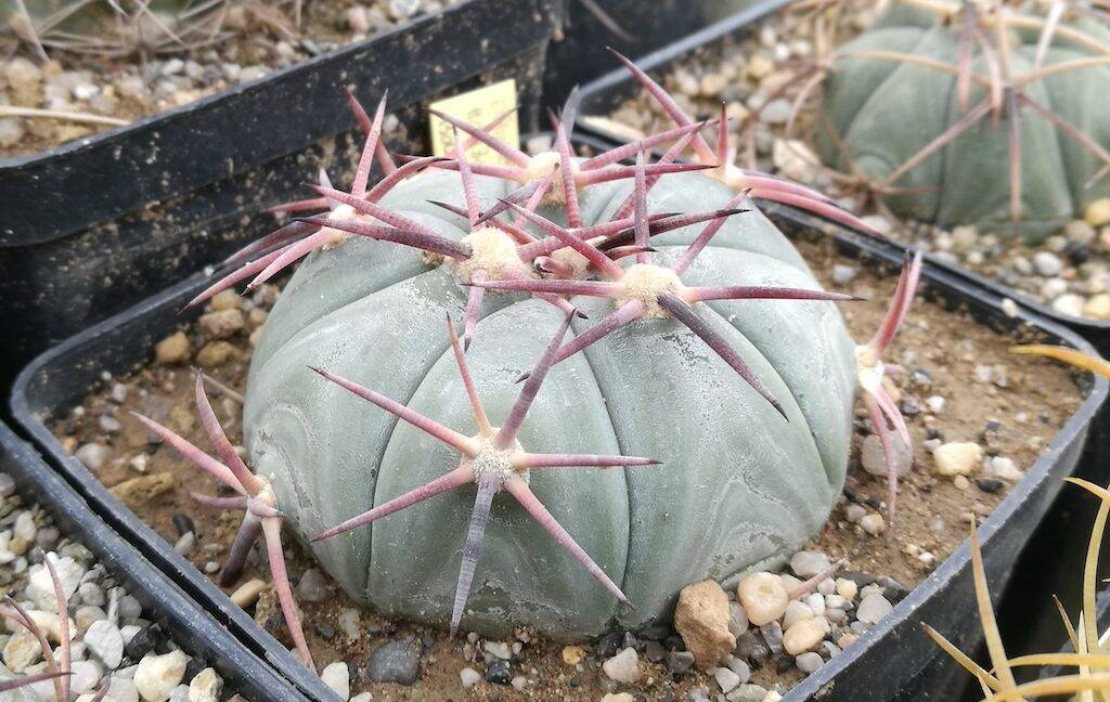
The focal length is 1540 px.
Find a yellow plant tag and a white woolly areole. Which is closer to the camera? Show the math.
Yellow plant tag: at (477, 116), depth ≈ 28.0 cm
White woolly areole: at (490, 255), depth ≈ 18.6 cm
Comparison: 18.6 < 28.0
Closer to the camera: white woolly areole
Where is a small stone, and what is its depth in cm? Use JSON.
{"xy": [705, 622], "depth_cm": 19.3}
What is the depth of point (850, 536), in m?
0.219
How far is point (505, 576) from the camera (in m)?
0.189
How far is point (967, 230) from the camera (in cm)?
29.2
